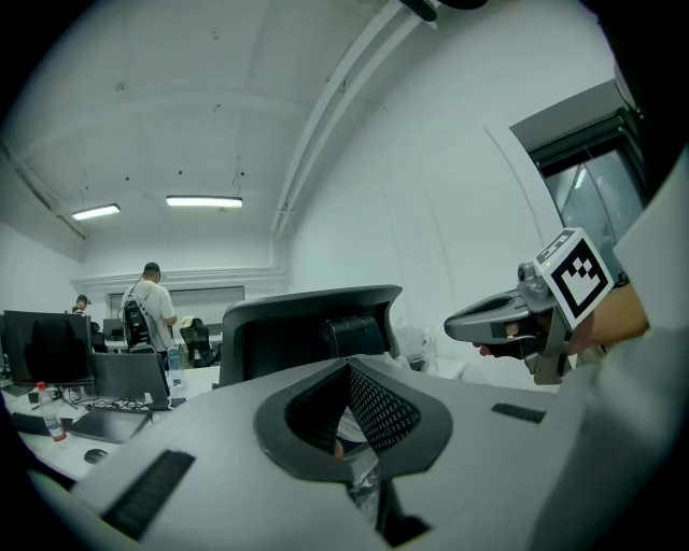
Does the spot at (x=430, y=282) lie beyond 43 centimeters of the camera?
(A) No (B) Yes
B
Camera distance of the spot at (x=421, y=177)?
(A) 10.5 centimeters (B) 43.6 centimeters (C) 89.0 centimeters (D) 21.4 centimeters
C
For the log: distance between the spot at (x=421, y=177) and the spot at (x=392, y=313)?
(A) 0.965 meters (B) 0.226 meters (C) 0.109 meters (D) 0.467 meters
A
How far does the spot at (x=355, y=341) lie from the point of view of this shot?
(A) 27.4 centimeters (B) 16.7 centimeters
B
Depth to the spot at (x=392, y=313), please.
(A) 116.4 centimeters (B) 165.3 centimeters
A
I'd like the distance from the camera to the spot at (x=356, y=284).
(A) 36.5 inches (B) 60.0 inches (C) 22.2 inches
B
